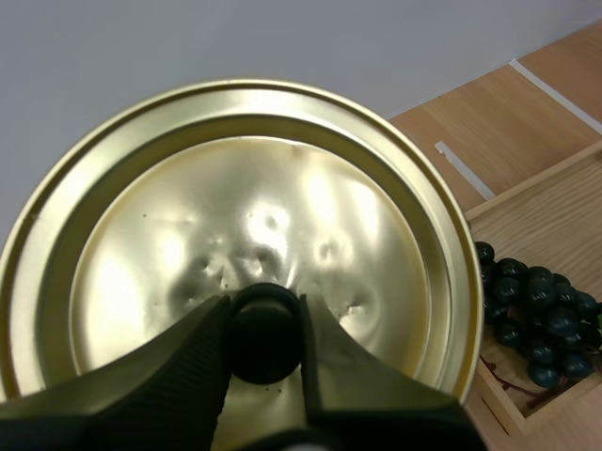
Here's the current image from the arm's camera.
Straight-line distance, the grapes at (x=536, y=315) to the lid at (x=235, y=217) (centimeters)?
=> Approximately 22.6 centimeters
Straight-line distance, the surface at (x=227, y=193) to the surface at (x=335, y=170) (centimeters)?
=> Approximately 5.1 centimeters
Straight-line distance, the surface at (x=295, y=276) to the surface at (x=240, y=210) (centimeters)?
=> Approximately 3.9 centimeters
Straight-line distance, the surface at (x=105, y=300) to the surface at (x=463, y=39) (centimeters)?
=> Approximately 40.7 centimeters
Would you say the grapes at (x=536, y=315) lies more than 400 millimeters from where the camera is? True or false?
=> False
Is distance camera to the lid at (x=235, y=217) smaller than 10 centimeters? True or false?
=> False
